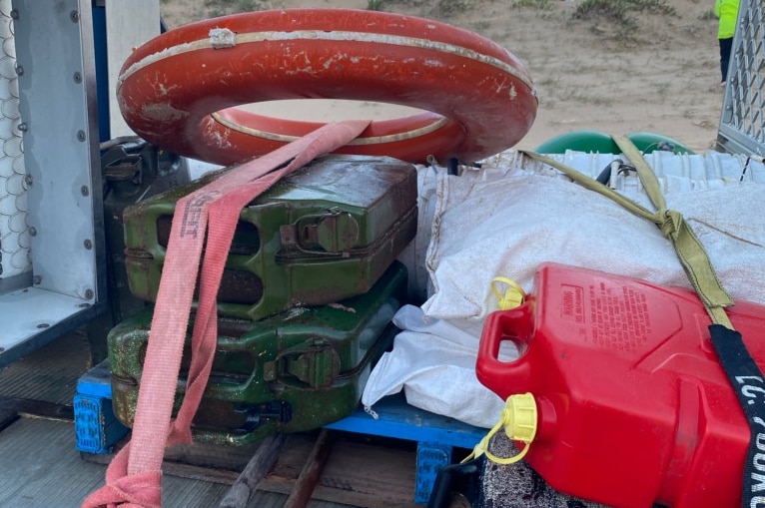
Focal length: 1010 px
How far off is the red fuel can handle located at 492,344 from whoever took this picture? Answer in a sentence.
The distance from the camera to the red fuel can handle located at 492,344 is 4.2 ft.
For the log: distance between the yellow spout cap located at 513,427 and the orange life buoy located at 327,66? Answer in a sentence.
The segment joining the yellow spout cap located at 513,427 and the orange life buoy located at 327,66 has a length of 2.2 ft.
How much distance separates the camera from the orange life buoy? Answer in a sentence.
The depth of the orange life buoy is 5.1 ft.
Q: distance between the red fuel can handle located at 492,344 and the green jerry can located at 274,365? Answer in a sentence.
Between the red fuel can handle located at 492,344 and the green jerry can located at 274,365, the distance is 1.1 ft.
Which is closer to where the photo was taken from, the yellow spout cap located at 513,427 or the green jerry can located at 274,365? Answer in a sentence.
Comparing the yellow spout cap located at 513,427 with the green jerry can located at 274,365, the nearer to the camera is the yellow spout cap.
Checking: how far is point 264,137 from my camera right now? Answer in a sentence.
The estimated depth of point 264,137 from the camera is 6.8 ft.
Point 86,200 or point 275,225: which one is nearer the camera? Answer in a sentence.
In this photo, of point 86,200 and point 275,225, the one closer to the camera is point 275,225.
